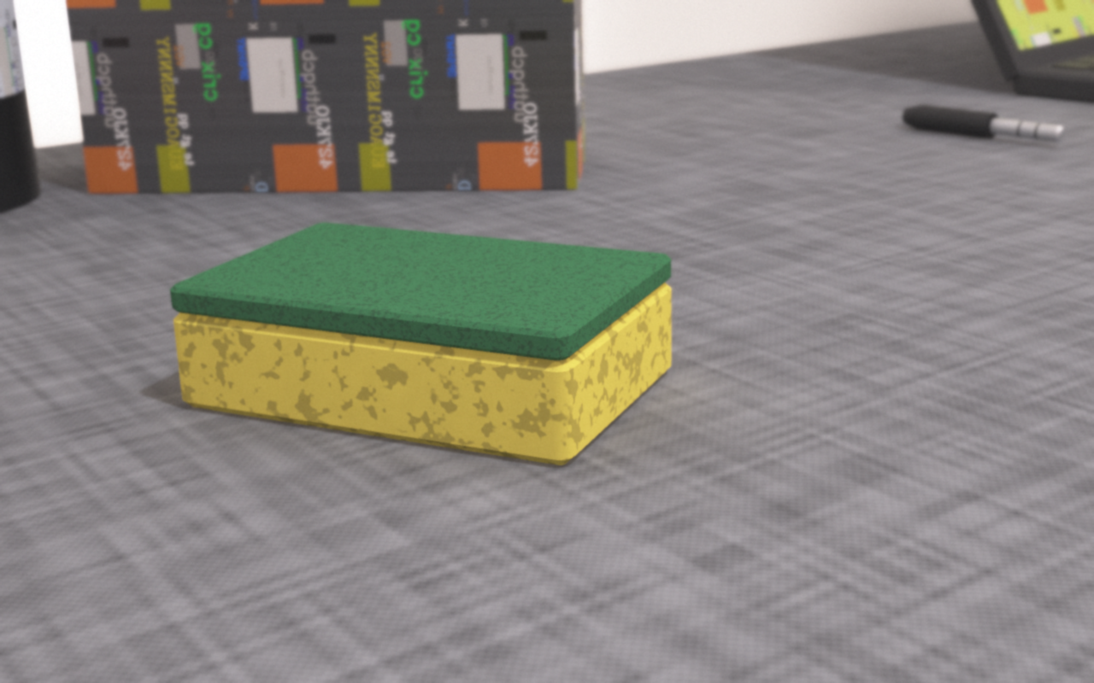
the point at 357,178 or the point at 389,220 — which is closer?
the point at 389,220

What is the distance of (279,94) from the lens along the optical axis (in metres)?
0.52

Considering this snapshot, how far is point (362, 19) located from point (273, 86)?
0.135 feet

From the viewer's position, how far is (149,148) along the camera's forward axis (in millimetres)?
532

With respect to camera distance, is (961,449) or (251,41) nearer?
(961,449)

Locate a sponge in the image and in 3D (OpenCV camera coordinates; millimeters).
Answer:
(428,337), at (-24, -1, 293)

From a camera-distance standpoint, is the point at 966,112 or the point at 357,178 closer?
the point at 357,178

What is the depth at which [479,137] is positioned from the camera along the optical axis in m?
0.52

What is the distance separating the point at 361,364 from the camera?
30.2 cm

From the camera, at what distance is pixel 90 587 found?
0.813 ft

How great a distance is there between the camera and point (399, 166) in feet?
1.73

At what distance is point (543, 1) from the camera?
504mm

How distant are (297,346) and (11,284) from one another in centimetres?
16.0

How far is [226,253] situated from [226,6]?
0.358 feet

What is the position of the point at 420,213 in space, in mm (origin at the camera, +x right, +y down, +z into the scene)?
(-43, -44, 499)

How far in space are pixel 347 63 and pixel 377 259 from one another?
200 millimetres

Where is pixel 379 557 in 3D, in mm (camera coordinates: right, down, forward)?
(-30, 38, 256)

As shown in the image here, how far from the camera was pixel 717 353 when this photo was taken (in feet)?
1.16
